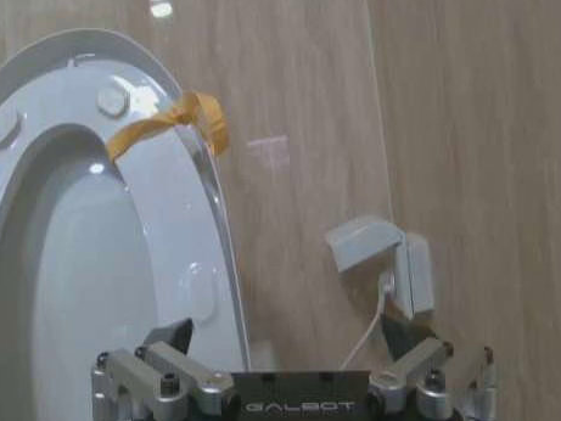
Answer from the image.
(1) Judge whether point (295,187) lies more than 0.6 m away from the camera. Answer yes or no.
Solution: yes
(2) Of point (495,59) and point (292,189), is the latter farther from the camera? Answer yes or no.
Solution: yes
(3) Between point (515,134) and point (418,246), which is nearer the lens?
Solution: Point (515,134) is nearer the lens.
(4) Point (538,222) — depth, in meters?
Solution: Maybe 0.379 m.
(5) What is the depth value of point (551,189), in meters?
Solution: Depth: 0.357 m.
